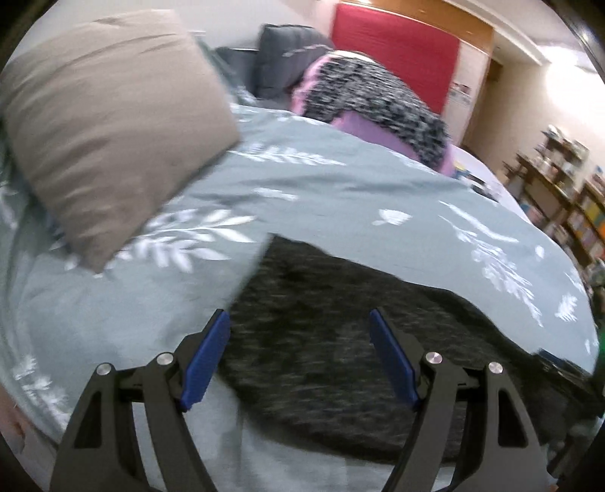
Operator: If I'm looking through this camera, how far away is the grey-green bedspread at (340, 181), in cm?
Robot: It's about 44.4 cm away.
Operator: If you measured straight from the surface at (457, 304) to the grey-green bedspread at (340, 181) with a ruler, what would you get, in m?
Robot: I'd say 0.310 m.
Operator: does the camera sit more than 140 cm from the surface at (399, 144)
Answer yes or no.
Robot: no
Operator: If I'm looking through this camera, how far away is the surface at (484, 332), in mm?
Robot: Roughly 230 mm from the viewpoint.
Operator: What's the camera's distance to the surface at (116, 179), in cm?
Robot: About 21.6 cm.
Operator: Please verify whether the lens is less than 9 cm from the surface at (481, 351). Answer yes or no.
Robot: no
